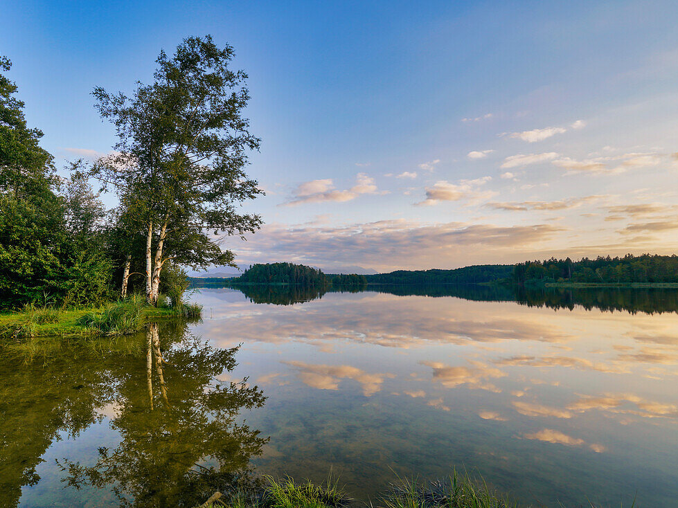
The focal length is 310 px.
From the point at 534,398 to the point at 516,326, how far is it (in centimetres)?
1154

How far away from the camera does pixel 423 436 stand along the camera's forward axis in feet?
16.0

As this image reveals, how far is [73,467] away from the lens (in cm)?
380

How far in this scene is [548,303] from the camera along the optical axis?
3325cm

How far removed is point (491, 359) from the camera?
9.71 metres

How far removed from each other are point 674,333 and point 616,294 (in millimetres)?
45292

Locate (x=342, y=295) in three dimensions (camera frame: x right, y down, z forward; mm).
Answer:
(376, 7234, 53083)

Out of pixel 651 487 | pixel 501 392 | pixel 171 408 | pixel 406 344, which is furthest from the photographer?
pixel 406 344

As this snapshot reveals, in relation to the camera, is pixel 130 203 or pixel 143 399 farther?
pixel 130 203

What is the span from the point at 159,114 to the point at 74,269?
9867mm

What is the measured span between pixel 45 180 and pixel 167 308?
1303 centimetres

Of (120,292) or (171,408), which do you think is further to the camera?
(120,292)

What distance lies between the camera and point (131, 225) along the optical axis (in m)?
17.8

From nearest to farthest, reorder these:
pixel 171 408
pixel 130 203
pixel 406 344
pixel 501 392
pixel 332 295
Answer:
1. pixel 171 408
2. pixel 501 392
3. pixel 406 344
4. pixel 130 203
5. pixel 332 295

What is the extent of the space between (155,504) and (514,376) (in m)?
8.09

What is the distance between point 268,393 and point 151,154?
18612 millimetres

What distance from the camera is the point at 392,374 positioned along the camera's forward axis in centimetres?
823

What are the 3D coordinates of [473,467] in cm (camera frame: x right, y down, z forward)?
(172, 276, 404)

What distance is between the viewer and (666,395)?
6.89 meters

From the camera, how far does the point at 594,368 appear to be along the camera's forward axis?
879 cm

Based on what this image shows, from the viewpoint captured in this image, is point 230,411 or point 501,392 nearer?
point 230,411

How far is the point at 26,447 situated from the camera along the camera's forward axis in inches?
163

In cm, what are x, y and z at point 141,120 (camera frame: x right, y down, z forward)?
(-1208, -813, 1808)
